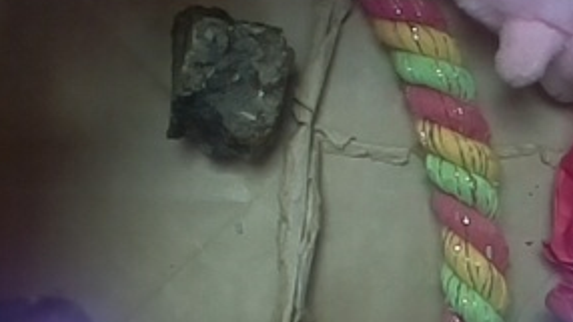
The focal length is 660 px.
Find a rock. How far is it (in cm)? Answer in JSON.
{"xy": [231, 67], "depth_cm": 15.6}
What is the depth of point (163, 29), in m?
0.181
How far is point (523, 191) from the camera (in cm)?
18.0
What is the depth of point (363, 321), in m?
0.173
